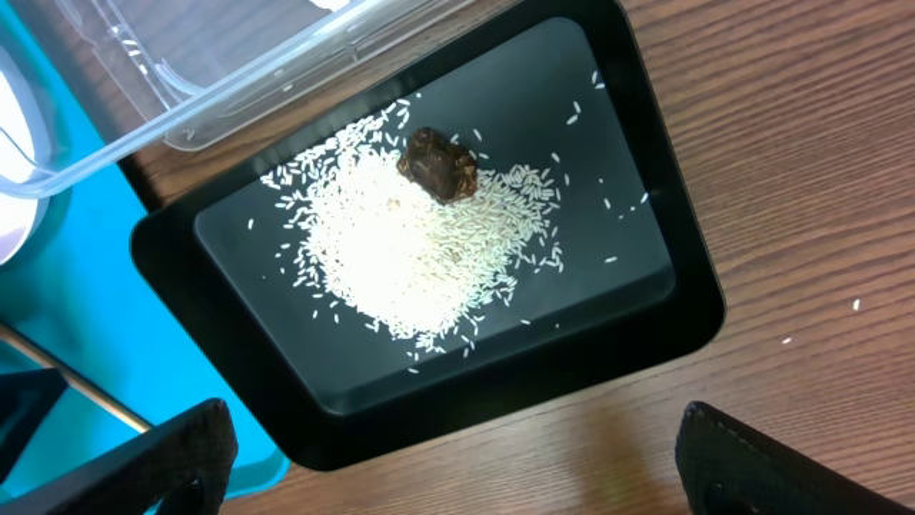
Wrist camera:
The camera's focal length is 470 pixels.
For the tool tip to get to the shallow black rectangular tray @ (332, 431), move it 8.5cm left, 17.2cm down and 16.8cm forward.
